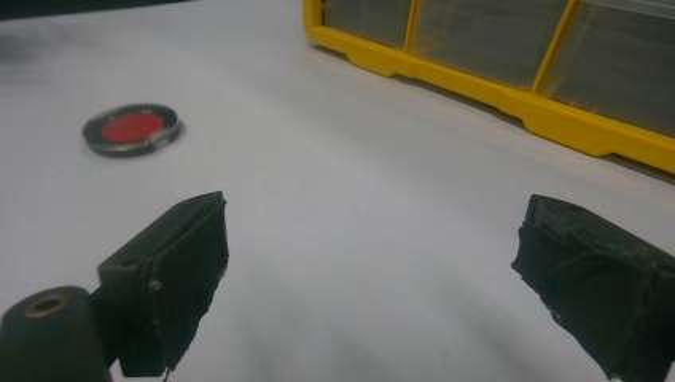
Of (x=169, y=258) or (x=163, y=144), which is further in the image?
(x=163, y=144)

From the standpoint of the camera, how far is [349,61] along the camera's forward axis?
0.37 metres

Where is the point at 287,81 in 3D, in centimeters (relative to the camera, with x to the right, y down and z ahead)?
(-4.6, -10.4, 32.8)

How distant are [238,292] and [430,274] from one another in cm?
9.1

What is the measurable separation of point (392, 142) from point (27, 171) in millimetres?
239

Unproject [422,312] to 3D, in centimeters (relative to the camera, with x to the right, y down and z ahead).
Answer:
(3.8, 5.3, 15.1)

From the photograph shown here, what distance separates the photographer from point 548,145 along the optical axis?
25.9 centimetres

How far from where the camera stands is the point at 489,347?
0.460 ft

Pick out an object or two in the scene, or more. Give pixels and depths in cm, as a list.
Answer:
- organizer (510, 72): 27.3 cm

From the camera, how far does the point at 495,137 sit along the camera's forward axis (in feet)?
0.87

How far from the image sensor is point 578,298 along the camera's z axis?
0.239 feet

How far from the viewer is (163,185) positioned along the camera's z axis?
210mm

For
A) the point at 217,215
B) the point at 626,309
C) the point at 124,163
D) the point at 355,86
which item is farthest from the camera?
the point at 355,86

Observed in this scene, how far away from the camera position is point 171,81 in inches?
12.56

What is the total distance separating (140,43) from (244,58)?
12.9 centimetres

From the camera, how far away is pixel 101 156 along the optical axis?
9.00 inches

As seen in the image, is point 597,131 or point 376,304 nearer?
point 376,304

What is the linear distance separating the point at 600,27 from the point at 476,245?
172 millimetres
